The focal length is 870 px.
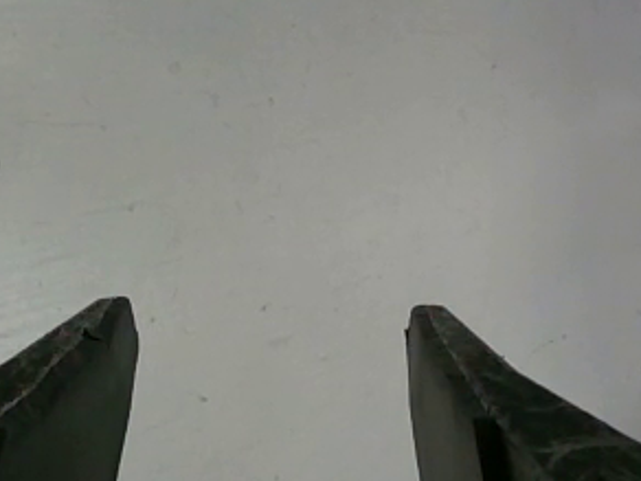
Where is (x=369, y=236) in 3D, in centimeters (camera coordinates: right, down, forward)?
(1.9, -0.2, 33.2)

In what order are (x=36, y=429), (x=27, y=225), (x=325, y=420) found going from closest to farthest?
(x=36, y=429), (x=27, y=225), (x=325, y=420)

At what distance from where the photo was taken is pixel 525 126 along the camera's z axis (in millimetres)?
415

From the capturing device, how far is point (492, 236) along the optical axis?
0.400 meters

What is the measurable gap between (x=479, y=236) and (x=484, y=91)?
0.065 metres

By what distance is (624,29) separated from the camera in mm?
489

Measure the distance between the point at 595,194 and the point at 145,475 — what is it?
314 millimetres

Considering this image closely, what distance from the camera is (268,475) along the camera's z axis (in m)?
0.302

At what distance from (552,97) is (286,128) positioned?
0.628 ft

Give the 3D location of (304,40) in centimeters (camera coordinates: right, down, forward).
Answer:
(-0.6, -6.9, 29.5)

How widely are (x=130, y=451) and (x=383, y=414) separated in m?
0.124

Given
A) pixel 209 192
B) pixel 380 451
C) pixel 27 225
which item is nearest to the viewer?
pixel 27 225

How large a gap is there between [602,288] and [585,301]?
2.3 centimetres

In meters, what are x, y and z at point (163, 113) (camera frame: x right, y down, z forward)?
(-0.046, -0.038, 0.253)

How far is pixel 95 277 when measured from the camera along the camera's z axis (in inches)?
9.49

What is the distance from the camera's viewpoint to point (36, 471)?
0.314ft

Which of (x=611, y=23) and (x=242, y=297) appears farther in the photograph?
(x=611, y=23)

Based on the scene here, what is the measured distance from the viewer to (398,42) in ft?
1.101

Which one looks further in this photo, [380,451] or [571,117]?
[571,117]

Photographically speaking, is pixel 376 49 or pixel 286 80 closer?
pixel 286 80

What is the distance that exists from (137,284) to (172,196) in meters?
0.029

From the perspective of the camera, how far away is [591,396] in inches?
19.45

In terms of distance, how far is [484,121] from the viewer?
387mm
